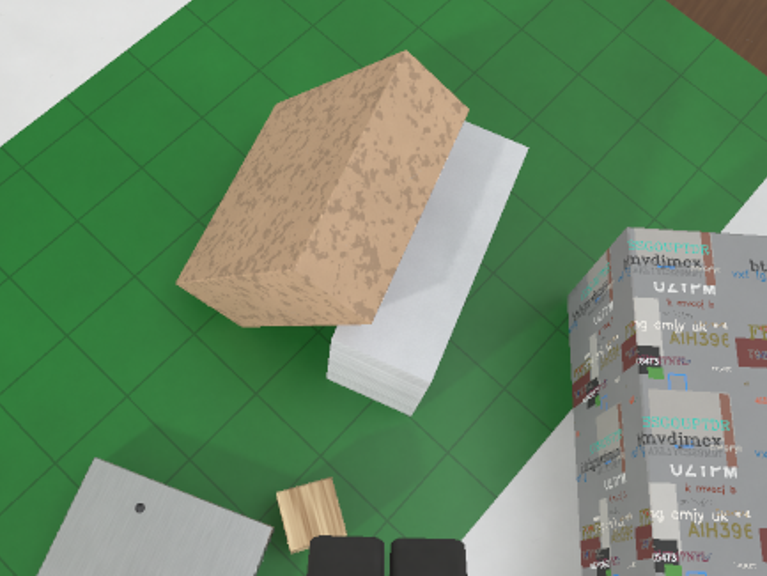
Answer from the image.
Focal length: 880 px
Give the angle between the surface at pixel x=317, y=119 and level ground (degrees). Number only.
55
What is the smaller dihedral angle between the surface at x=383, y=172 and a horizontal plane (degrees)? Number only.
35
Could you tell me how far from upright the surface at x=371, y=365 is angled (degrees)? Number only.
1
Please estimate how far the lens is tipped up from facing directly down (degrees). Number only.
20
